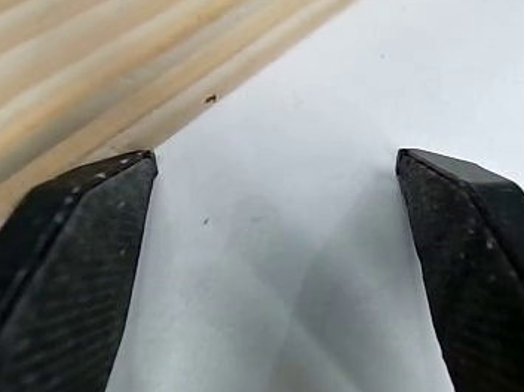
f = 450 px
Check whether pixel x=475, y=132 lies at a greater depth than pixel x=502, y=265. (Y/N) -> Y.
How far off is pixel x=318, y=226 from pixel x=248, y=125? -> 3.1 centimeters.
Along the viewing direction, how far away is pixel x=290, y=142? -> 11.1 centimeters.
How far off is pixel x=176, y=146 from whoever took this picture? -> 11.0 centimeters.
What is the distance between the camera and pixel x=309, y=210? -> 10.4 centimeters.
